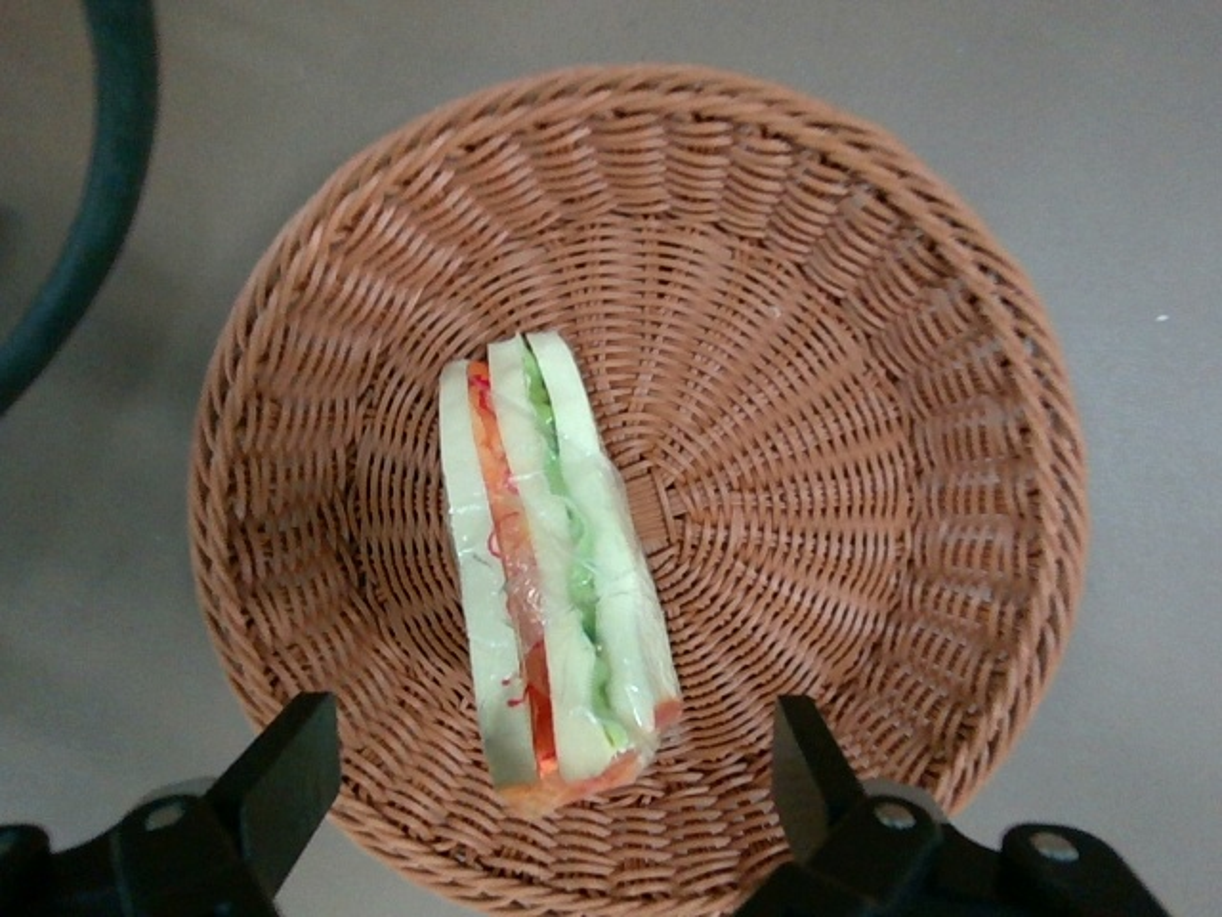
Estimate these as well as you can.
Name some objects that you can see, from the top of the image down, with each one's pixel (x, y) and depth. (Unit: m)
1. brown wicker basket: [839, 417], 0.269 m
2. wrapped sandwich: [575, 681], 0.190 m

